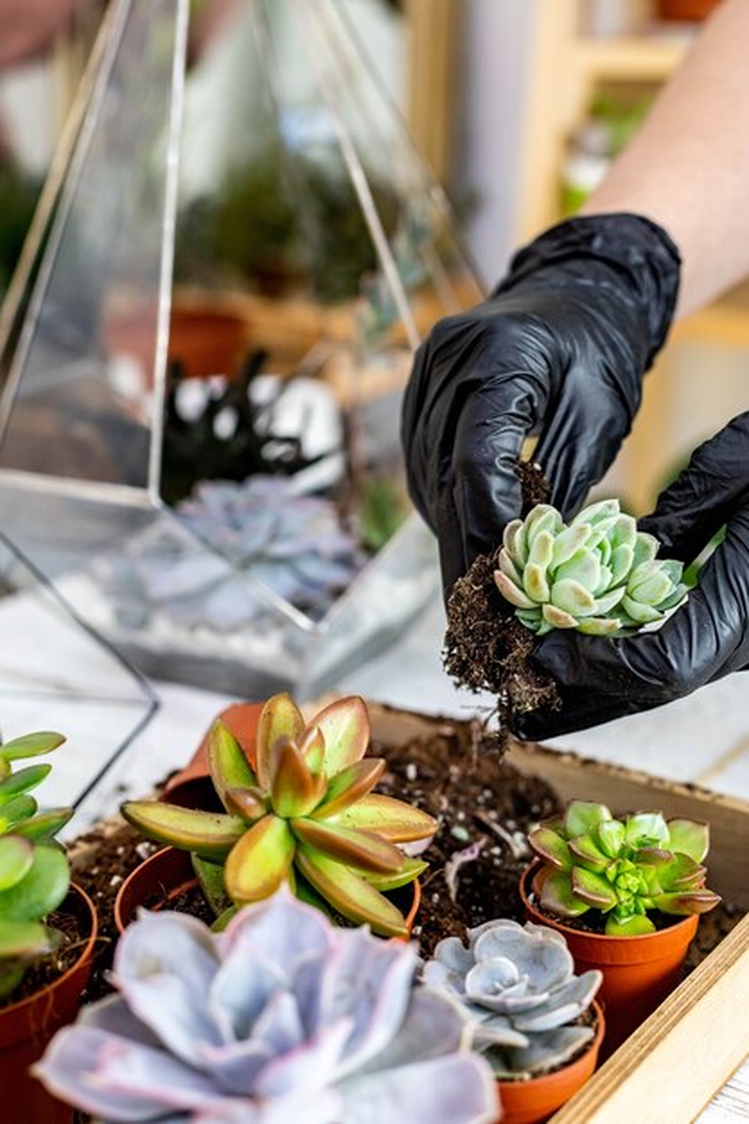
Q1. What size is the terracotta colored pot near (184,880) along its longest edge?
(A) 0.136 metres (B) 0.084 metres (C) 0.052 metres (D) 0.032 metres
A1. B

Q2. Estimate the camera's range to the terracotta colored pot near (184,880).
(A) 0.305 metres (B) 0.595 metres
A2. B

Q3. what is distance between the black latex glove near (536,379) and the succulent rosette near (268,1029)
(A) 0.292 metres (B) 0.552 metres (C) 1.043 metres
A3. A

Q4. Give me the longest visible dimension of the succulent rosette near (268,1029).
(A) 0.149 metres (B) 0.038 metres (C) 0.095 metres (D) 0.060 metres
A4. C

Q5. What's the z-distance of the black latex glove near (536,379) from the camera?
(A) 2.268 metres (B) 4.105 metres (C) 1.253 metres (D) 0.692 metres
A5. D

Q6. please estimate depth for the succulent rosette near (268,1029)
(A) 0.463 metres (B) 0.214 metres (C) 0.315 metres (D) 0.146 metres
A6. A

